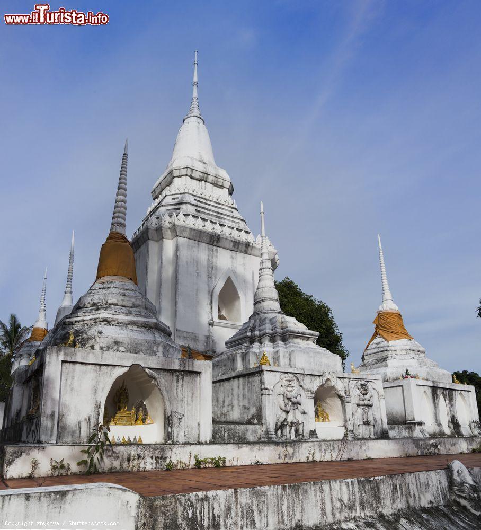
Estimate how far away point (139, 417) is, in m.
8.52
